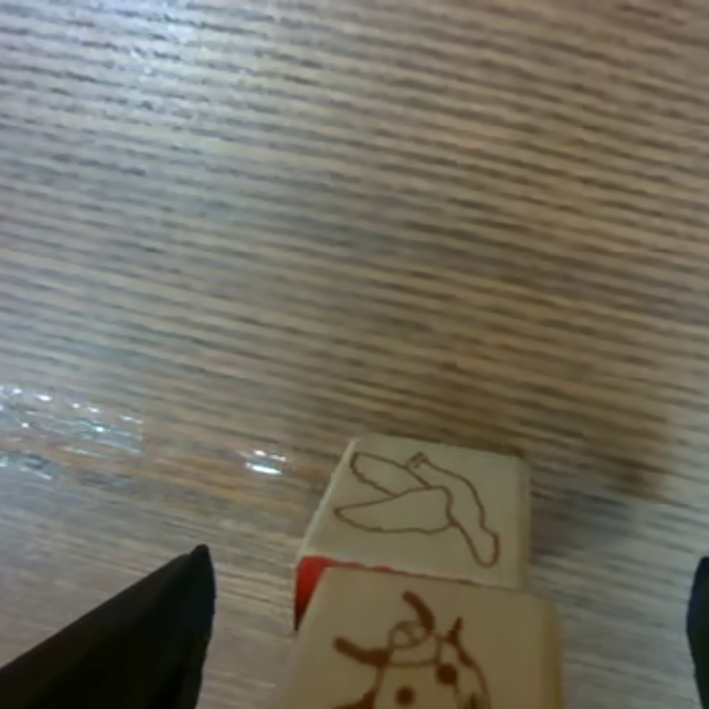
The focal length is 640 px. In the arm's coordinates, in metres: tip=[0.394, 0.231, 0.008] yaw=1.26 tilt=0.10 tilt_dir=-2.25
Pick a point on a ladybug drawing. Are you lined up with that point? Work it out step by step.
Ladybug drawing: pixel (428, 676)
Going straight down, the gripper lands at: (460, 512)
Offset right in the picture ≈ 0.000 m
Offset up in the picture ≈ 0.013 m, after correcting for the viewing angle (in raw pixels, the point is below the landing spot)
Picture right, in the arm's axes = (cos(yaw), sin(yaw)) = (cos(1.26), sin(1.26)) = (0.306, 0.952)
Picture up, in the arm's axes = (-sin(yaw), cos(yaw)) = (-0.952, 0.306)
Move = offset right × picture right + offset up × picture up = 0.000 × (0.306, 0.952) + 0.013 × (-0.952, 0.306) = (-0.012, 0.004) m
New position = tip + move = (0.394, 0.231) + (-0.012, 0.004) = (0.382, 0.235) m
Length of the move = √((-0.012)² + 0.004²) = 0.013 m
Lined up (within 0.02 m)? 0.013 < 0.02, so yes
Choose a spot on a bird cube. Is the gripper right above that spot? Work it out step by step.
Bird cube: pixel (424, 509)
Going straight down, the gripper lands at: (460, 512)
Offset right in the picture ≈ -0.004 m
Offset up in the picture ≈ 0.015 m
Picture right, in the arm's axes = (cos(yaw), sin(yaw)) = (cos(1.26), sin(1.26)) = (0.306, 0.952)
Picture up, in the arm's axes = (-sin(yaw), cos(yaw)) = (-0.952, 0.306)
Move = offset right × picture right + offset up × picture up = -0.004 × (0.306, 0.952) + 0.015 × (-0.952, 0.306) = (-0.016, 0.001) m
New position = tip + move = (0.394, 0.231) + (-0.016, 0.001) = (0.378, 0.232) m
Length of the move = √((-0.016)² + 0.001²) = 0.016 m
Lined up (within 0.02 m)? 0.016 < 0.02, so yes
